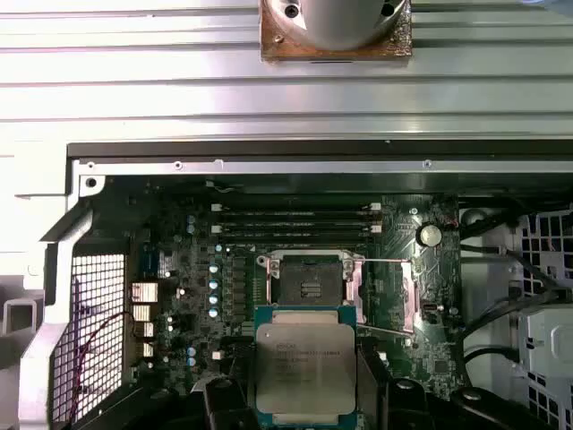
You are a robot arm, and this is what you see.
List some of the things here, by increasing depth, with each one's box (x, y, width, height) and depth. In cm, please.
- metal CPU socket: [256, 310, 100, 115], 15.2 cm
- green computer motherboard: [149, 190, 313, 208], 34.3 cm

